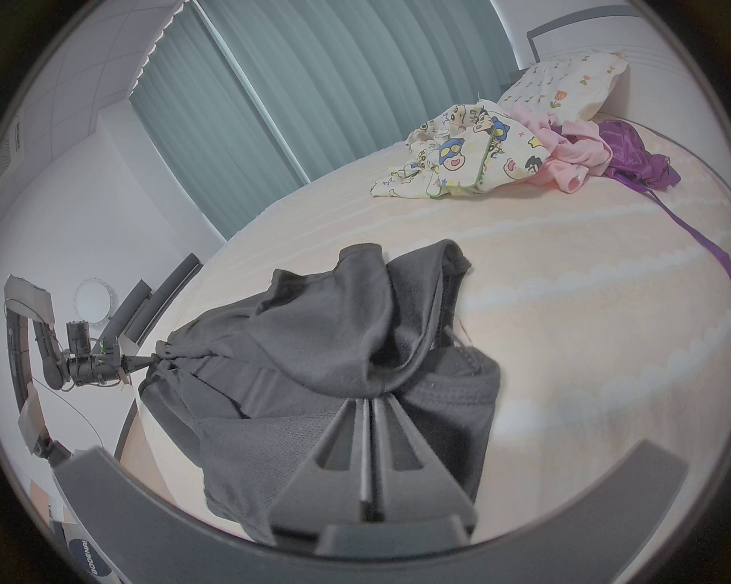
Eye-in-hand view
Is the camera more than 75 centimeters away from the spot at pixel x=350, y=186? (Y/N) N.
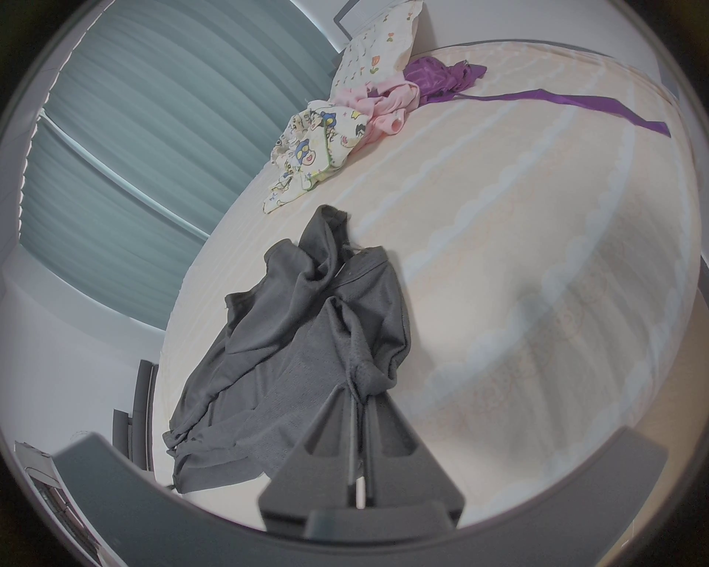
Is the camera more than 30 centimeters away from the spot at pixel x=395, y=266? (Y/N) N.
